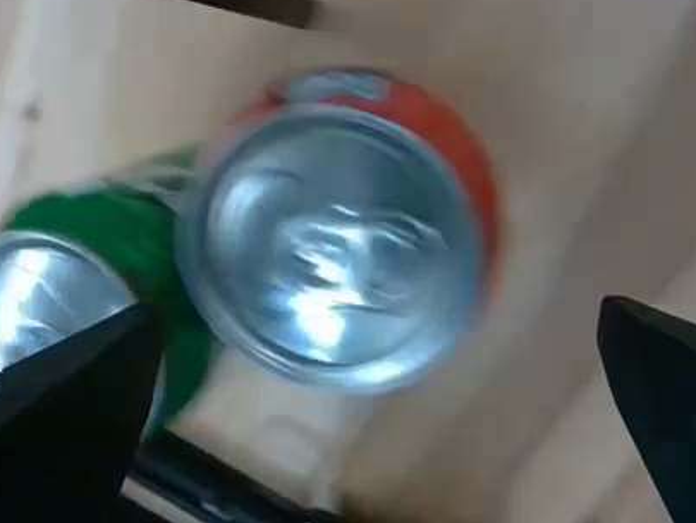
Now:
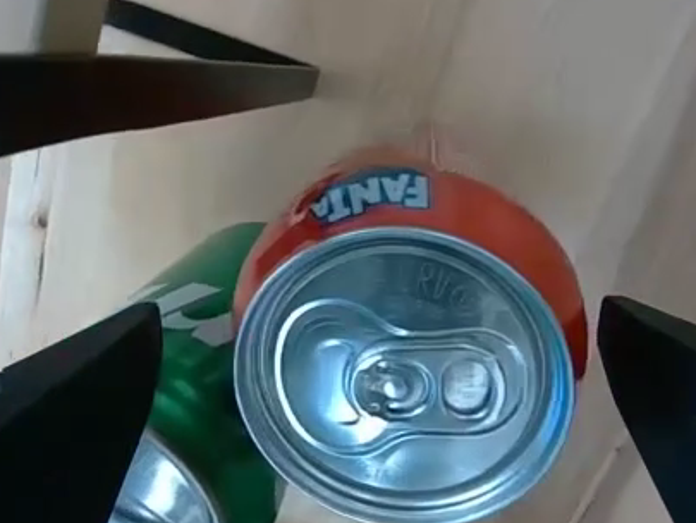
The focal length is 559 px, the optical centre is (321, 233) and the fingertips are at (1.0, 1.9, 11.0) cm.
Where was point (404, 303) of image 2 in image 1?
[345, 182]
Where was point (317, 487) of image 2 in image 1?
[240, 340]
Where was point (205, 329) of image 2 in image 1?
[171, 199]
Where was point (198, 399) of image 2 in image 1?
[155, 251]
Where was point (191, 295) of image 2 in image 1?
[166, 176]
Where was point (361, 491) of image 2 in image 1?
[281, 352]
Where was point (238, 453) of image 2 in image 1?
[188, 320]
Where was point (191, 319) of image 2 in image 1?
[160, 187]
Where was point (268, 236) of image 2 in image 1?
[240, 112]
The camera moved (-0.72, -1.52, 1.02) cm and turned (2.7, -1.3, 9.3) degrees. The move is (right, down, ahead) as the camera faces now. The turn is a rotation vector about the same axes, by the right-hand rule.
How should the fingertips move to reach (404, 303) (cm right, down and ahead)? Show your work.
Match in image 1: (345, 182)
Lens distortion: small
With the camera's turn undone = (345, 182) rotated by (-2.7, 1.3, -9.3) degrees = (351, 204)
Disparity in y = 204 - 303 = -99 px
Pixels from centre = 204 - 233 = -29 px
Depth = (focal length · move down - pixels from centre · move ahead) / disparity = (559 · (-1.52) - (-29) · 1.02) / (-99) = (-849.68 - (-29.58)) / (-99) = -820.1 / (-99) = 8.3 cm
Right of the camera = (x - centre x) · depth / focal length = (404 - 321) · 8.3 / 559 = 1.2 cm
Down from the camera = (y - centre y) · depth / focal length = (303 - 233) · 8.3 / 559 = 1.0 cm
From the fingertips = (right, down, depth) - fingertips = (1.2, 1.0, 8.3) - (1.0, 1.9, 11.0) = (0.2, -0.9, -2.7) cm
Would the fingertips close on that exact spot? maybe
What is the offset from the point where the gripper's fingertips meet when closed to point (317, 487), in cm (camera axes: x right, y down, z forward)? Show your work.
Match in image 1: (240, 340)
Lens distortion: small
With the camera's turn undone = (240, 340) rotated by (-2.7, 1.3, -9.3) degrees = (273, 378)
Disparity in y = 378 - 487 = -109 px
Pixels from centre = 378 - 233 = 145 px
Depth = (focal length · move down - pixels from centre · move ahead) / disparity = (559 · (-1.52) - 145 · 1.02) / (-109) = (-849.68 - 147.9) / (-109) = -997.58 / (-109) = 9.2 cm
Right of the camera = (x - centre x) · depth / focal length = (317 - 321) · 9.2 / 559 = -0.1 cm
Down from the camera = (y - centre y) · depth / focal length = (487 - 233) · 9.2 / 559 = 4.2 cm
From the fingertips = (right, down, depth) - fingertips = (-0.1, 4.2, 9.2) - (1.0, 1.9, 11.0) = (-1.1, 2.3, -1.8) cm
Would the fingertips close on that exact spot? maybe
